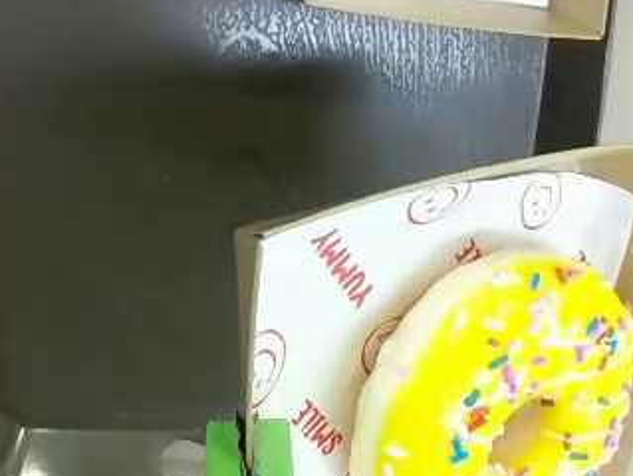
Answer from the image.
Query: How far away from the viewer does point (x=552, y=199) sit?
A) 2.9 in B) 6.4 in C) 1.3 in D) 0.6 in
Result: B
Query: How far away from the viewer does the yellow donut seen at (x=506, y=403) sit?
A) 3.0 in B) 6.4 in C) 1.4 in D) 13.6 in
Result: B
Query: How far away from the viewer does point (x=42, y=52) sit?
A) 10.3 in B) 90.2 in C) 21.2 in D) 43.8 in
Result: A
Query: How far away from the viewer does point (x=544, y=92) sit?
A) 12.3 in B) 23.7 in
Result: A
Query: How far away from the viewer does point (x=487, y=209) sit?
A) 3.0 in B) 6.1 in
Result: B
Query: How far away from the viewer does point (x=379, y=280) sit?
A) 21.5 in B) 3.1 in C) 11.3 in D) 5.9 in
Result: D
